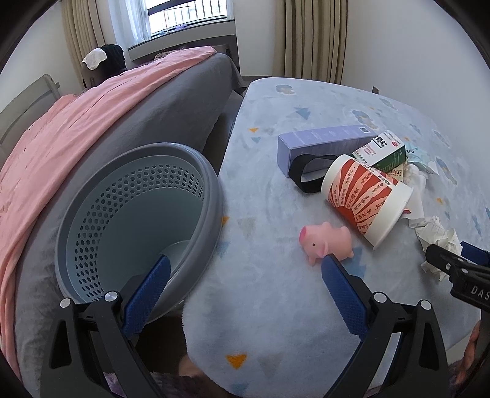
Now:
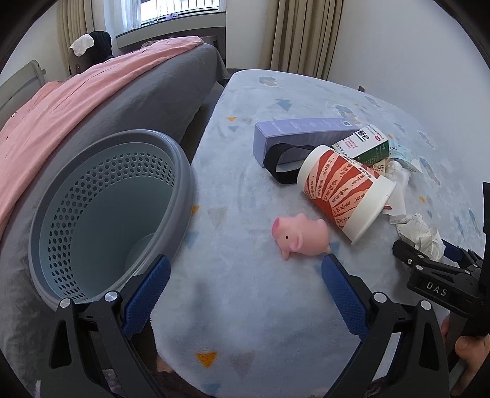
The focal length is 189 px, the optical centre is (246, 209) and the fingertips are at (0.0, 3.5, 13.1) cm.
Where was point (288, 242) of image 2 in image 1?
[315, 249]
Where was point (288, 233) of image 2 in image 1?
[315, 241]
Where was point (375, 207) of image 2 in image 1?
[395, 213]
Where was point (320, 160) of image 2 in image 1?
[342, 169]
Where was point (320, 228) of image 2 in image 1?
[343, 235]
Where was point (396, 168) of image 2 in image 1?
[414, 171]
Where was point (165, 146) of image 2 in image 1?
[191, 158]
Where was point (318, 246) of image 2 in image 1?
[342, 252]
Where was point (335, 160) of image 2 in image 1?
[356, 169]
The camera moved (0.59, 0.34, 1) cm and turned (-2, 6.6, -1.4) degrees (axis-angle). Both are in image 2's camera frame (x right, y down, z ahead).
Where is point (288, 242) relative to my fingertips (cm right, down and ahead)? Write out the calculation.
Same point in image 1: (315, 249)
Lens distortion: small
Without the rotation = (315, 249) rotated by (2, -6.6, 1.4) degrees = (290, 242)
Shift in x = 290 - 288 = 2 px, too small to triangulate
Depth: about 13.9 cm
Right of the camera = (x - centre x) * depth / focal length = (288 - 246) * 13.9 / 189 = 3.1 cm
Down from the camera = (y - centre y) * depth / focal length = (242 - 209) * 13.9 / 189 = 2.4 cm
From the fingertips = (right, down, depth) - fingertips = (3.1, 2.4, 13.9) - (0.0, 3.5, 13.1) = (3.1, -1.1, 0.8) cm
Is that point where the fingertips would close? maybe
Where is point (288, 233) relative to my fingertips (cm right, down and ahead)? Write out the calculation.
Same point in image 1: (315, 241)
Lens distortion: small
Without the rotation = (315, 241) rotated by (2, -6.6, 1.4) degrees = (290, 235)
Shift in x = 290 - 288 = 2 px, too small to triangulate
Depth: about 14.0 cm
Right of the camera: about 3.2 cm
Down from the camera: about 1.9 cm
From the fingertips = (right, down, depth) - fingertips = (3.2, 1.9, 14.0) - (0.0, 3.5, 13.1) = (3.2, -1.6, 0.9) cm
Is that point where the fingertips would close? maybe
